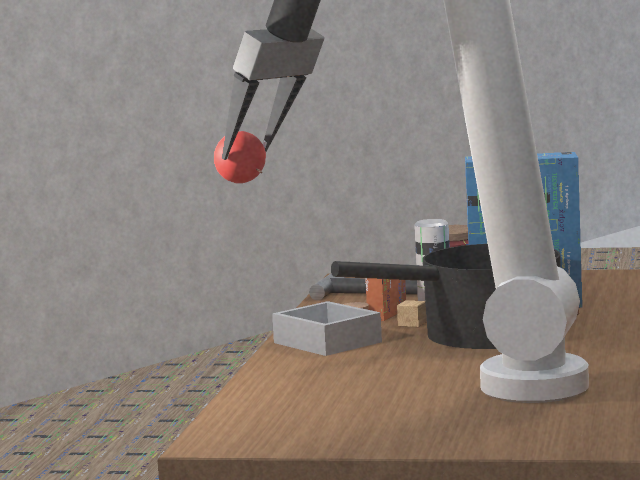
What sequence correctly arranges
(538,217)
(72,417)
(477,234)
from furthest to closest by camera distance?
(72,417)
(477,234)
(538,217)

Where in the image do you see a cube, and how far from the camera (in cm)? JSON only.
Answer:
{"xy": [411, 313], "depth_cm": 280.2}

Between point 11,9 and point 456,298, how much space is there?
3.011m

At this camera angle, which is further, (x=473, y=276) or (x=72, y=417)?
(x=72, y=417)

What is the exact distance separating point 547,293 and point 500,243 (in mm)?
88

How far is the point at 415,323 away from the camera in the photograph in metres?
2.802

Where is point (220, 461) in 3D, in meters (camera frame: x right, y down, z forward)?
(-0.117, 0.260, 2.194)

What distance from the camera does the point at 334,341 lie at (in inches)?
104.92

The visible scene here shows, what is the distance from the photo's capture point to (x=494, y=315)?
2359 mm

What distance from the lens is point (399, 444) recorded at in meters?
2.211

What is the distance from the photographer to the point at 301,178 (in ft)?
20.650

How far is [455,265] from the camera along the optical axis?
2.808 meters

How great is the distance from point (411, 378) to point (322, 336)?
0.196 m

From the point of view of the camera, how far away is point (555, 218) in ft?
9.355

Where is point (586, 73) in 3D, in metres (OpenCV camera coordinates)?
(1.058, -0.661, 7.432)

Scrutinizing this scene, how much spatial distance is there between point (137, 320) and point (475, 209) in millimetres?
3080

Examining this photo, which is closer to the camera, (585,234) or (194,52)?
(194,52)

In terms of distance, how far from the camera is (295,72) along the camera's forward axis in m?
2.428
